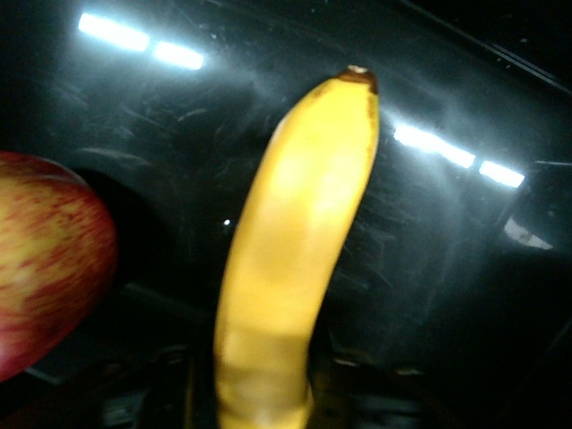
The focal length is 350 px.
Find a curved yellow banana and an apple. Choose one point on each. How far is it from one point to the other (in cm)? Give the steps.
Curved yellow banana: pixel (310, 180), depth ≈ 10.0 cm
Apple: pixel (58, 237), depth ≈ 10.2 cm
Difference across the image ≈ 7.6 cm
Depth difference = 10.2 - 10.0 = 0.2 cm
Distance = √(difference across the image² + depth difference²) = √(7.6² + 0.2²) = 7.6 cm
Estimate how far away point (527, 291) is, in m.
0.14
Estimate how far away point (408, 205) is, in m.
0.14
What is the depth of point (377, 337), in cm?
15.2
